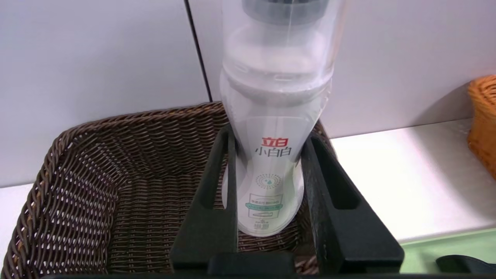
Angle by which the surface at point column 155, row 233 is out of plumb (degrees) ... 85
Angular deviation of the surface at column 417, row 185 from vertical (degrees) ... 90
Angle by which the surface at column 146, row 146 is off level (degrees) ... 82
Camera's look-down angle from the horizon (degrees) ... 49
